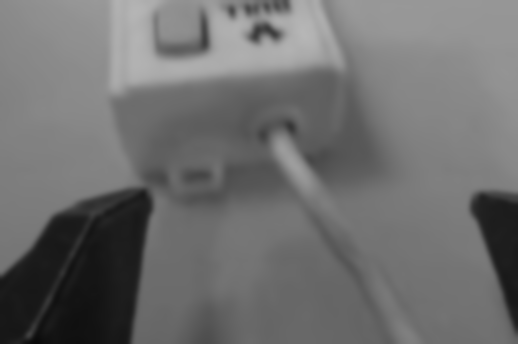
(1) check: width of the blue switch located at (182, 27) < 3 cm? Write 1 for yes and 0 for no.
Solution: 1
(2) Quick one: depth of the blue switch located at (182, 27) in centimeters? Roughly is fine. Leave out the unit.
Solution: 13
